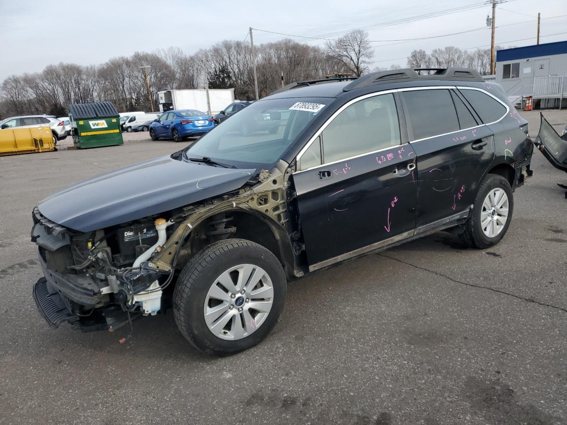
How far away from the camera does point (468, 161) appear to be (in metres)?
4.38

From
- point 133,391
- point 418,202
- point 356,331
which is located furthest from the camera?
point 418,202

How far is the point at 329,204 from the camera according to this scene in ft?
11.2

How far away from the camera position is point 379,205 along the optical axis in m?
3.72

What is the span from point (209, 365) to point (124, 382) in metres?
0.56

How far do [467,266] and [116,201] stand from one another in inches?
132

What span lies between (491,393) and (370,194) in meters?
1.66

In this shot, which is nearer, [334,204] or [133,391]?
[133,391]

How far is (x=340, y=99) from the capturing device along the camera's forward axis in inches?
144

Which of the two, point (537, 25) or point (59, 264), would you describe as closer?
point (59, 264)

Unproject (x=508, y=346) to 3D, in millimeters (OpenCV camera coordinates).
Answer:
(1531, 915, 3055)

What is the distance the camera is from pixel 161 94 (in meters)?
44.5

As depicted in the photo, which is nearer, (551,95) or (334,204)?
(334,204)

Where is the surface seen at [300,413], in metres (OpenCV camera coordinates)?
(0.10, 1.14, 2.53)

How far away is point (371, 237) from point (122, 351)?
2.14 meters

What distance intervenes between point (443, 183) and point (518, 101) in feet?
100

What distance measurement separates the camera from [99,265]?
288 centimetres

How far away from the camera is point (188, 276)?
2.89m

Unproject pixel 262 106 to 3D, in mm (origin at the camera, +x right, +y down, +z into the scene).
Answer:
(-207, -1040, 4418)

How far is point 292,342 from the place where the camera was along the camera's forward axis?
10.7ft

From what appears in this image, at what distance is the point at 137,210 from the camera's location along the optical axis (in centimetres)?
281

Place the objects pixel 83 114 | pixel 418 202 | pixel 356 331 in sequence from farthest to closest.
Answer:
pixel 83 114 > pixel 418 202 > pixel 356 331

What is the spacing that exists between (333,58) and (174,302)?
79.7 meters
